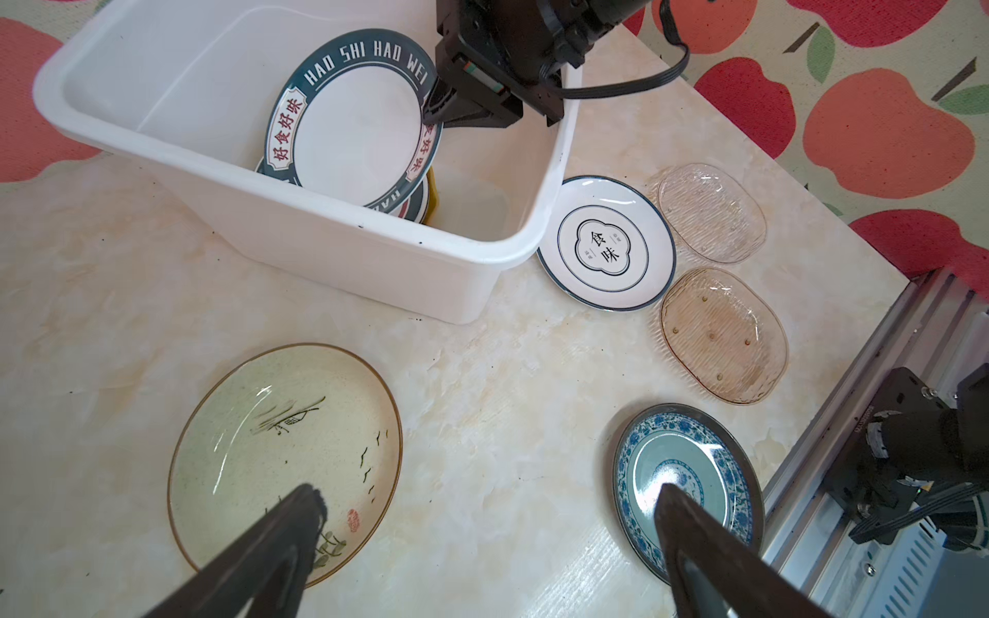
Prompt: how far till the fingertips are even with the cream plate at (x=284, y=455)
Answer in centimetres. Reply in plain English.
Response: About 15.7 centimetres.

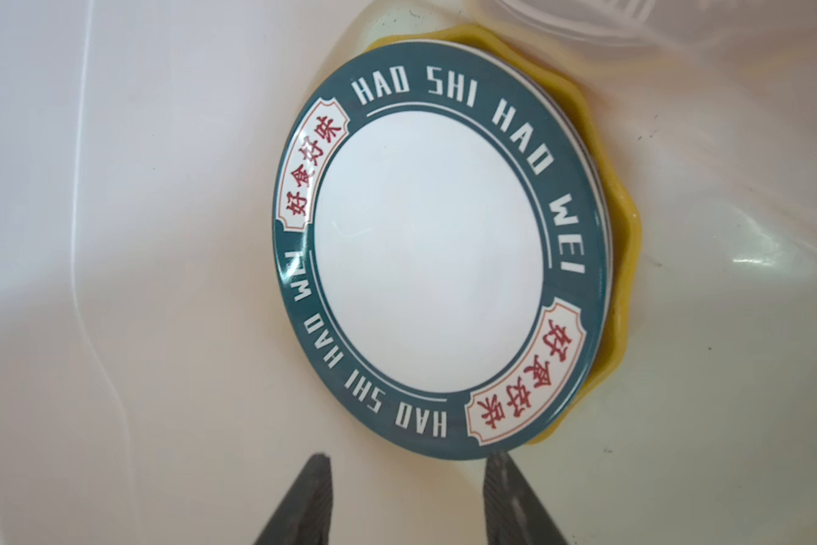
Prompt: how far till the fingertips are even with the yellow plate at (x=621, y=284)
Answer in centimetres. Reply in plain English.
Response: About 7.1 centimetres.

